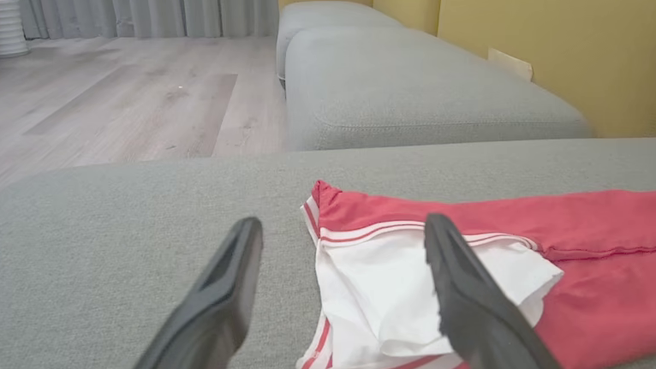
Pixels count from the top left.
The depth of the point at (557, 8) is 939 millimetres.
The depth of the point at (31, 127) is 1652 millimetres.
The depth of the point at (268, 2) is 3629 millimetres.
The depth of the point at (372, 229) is 307 millimetres.
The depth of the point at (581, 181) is 417 millimetres.
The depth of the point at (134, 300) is 281 millimetres.
